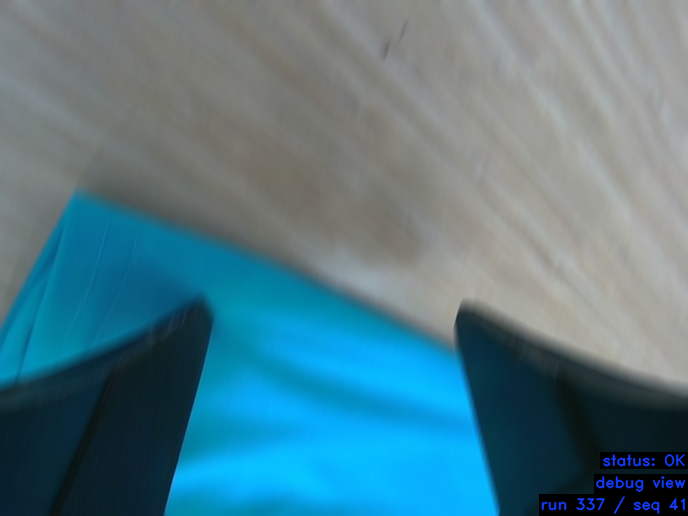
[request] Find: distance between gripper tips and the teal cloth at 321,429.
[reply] Approx. 6 cm.
